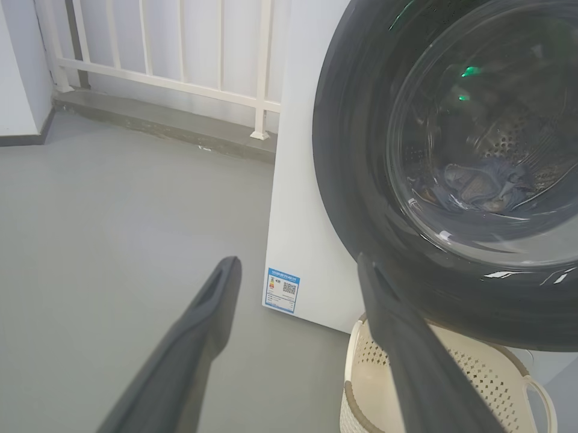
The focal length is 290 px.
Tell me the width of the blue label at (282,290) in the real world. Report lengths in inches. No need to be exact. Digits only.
3

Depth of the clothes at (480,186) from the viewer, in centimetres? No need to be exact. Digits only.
50

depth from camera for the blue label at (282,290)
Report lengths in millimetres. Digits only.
607

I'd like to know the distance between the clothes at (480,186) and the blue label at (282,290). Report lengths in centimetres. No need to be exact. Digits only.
42

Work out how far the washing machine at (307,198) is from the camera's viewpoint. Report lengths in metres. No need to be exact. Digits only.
0.48

